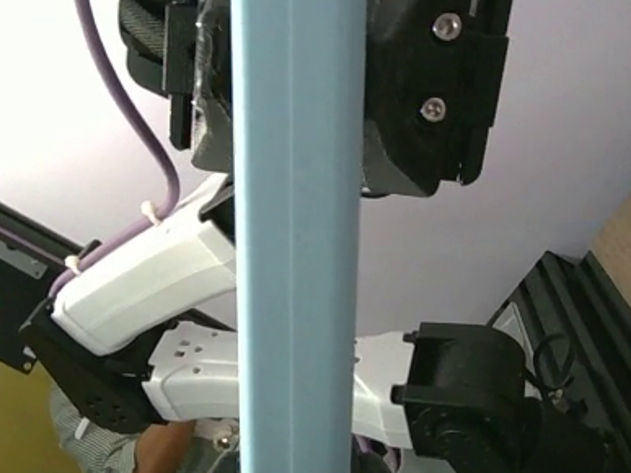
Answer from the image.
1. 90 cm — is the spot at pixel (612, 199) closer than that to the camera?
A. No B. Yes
B
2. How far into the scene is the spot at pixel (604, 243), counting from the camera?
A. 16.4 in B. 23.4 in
B
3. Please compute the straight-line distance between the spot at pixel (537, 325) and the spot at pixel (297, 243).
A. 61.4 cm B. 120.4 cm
A
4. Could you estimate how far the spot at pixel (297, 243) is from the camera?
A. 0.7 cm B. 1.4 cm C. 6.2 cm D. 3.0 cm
C
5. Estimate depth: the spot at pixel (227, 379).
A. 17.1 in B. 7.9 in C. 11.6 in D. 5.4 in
A
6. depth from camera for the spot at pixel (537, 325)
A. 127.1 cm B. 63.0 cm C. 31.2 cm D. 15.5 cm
B
